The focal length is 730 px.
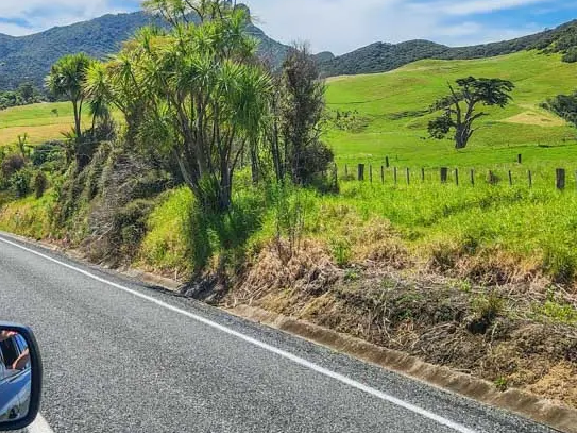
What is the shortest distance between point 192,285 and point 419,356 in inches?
211

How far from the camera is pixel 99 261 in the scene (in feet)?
51.6

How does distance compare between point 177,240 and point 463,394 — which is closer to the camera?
point 463,394

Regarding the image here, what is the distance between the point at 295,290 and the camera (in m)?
9.46

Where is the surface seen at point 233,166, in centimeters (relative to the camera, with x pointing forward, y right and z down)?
(1361, -104, -93)

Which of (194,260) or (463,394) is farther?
(194,260)

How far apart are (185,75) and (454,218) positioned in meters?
5.30

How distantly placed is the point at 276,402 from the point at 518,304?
9.29 ft

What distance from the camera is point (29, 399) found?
2.00 m

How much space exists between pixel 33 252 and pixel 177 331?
34.0 feet

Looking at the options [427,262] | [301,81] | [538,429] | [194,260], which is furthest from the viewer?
[301,81]

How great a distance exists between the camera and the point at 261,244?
1111 cm

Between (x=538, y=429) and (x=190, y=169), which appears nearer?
(x=538, y=429)

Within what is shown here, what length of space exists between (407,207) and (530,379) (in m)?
4.93

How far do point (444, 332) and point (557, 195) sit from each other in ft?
13.2

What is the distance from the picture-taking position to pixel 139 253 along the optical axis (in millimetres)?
14651

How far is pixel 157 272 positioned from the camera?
44.0 feet

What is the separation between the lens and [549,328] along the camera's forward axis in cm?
654

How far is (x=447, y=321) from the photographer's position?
725cm

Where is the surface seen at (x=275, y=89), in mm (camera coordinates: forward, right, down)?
(16613, -308, -2879)

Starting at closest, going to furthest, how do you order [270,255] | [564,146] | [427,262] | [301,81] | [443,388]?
1. [443,388]
2. [427,262]
3. [270,255]
4. [301,81]
5. [564,146]

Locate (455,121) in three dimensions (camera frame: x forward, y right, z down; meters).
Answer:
(79.76, 17.00, -10.03)

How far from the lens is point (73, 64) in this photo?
38588 mm
